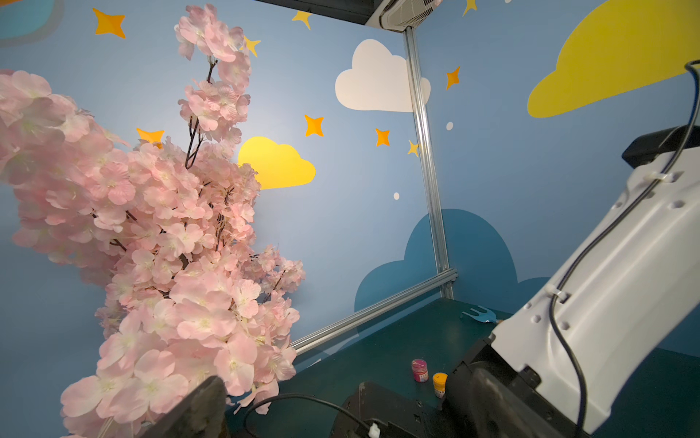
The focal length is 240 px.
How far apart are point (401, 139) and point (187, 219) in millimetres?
676

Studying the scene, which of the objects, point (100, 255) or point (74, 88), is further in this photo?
point (74, 88)

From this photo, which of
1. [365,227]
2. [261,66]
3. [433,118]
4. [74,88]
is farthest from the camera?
[433,118]

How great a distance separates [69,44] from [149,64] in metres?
0.112

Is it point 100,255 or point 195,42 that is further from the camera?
point 100,255

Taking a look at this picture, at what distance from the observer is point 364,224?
762 mm

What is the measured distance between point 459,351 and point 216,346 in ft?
1.932

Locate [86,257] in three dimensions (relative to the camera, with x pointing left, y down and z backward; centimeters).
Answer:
(32.1, 2.2, -30.4)

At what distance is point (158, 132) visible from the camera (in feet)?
1.645

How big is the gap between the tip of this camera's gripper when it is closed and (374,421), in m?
0.102

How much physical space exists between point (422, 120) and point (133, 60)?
76.4 cm

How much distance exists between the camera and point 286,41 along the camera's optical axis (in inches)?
24.29

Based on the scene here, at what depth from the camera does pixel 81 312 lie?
46.6 cm

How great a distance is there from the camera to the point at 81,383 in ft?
0.565

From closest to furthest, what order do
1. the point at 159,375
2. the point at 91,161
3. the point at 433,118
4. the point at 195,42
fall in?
the point at 159,375
the point at 91,161
the point at 195,42
the point at 433,118

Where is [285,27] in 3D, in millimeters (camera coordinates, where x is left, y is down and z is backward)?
(150, -494, -615)

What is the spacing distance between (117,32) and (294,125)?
0.355m

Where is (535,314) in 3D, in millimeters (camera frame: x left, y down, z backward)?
(-158, 59, -204)

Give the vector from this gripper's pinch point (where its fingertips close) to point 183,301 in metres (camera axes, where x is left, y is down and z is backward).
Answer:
(0.117, -0.008, -0.083)

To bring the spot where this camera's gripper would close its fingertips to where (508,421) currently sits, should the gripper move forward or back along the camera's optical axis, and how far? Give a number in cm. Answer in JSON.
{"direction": "back", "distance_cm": 2.7}

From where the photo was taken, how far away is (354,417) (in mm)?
171

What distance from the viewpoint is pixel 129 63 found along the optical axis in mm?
477

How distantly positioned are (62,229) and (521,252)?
0.902 meters

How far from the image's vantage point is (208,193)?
16.92 inches

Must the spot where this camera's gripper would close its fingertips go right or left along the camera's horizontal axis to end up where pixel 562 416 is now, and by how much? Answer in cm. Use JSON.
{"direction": "right", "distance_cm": 13.7}

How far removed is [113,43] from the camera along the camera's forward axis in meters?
0.465
